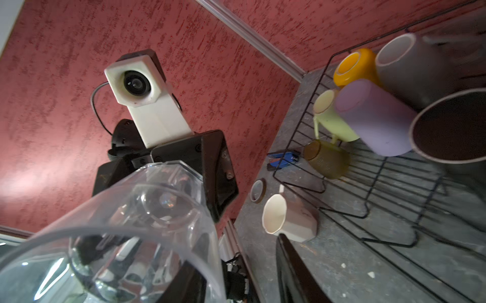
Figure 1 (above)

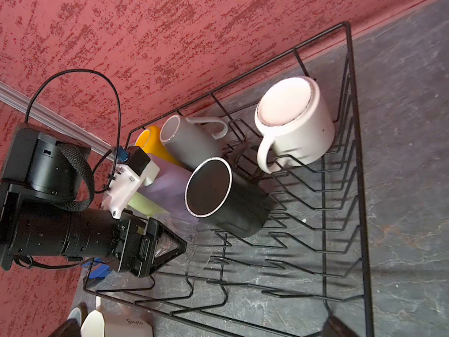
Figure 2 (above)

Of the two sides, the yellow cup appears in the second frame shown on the left.
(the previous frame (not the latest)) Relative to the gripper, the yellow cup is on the right.
